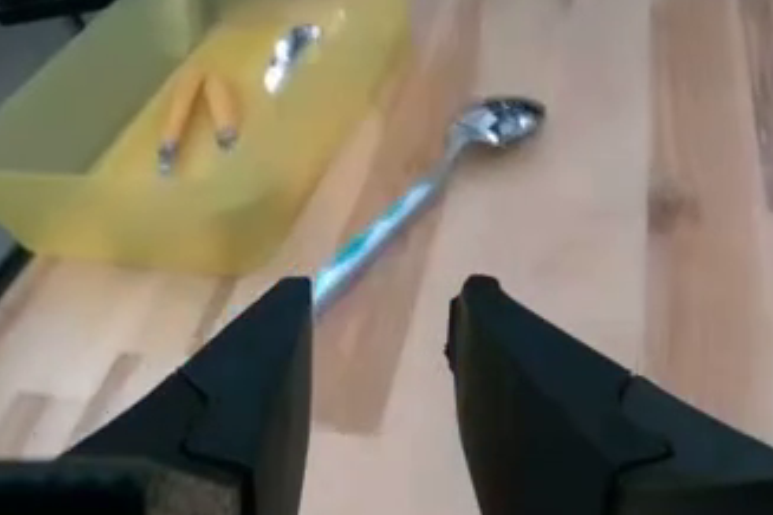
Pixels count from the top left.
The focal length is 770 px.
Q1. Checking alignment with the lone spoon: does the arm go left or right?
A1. Right

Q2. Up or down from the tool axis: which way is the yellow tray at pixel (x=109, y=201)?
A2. Down

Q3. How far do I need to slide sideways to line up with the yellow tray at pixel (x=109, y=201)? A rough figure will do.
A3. 10 cm to the left

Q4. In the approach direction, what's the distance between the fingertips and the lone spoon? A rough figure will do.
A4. 24 cm

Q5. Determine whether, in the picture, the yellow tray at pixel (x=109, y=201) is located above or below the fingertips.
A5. Above

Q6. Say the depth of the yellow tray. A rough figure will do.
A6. 36 cm

